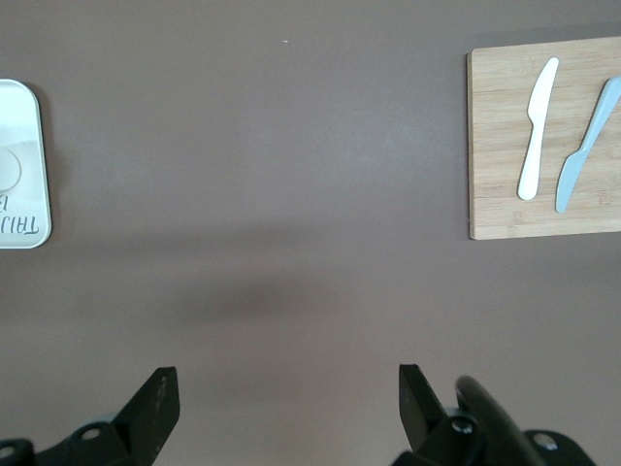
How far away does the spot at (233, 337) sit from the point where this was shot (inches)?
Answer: About 21 in from the camera.
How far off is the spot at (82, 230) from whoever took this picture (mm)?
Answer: Depth: 512 mm.
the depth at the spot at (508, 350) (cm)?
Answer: 52 cm, roughly.
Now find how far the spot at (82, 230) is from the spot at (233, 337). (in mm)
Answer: That's roughly 254 mm.
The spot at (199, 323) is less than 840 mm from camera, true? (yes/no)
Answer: yes
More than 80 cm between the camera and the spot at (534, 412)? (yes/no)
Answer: no
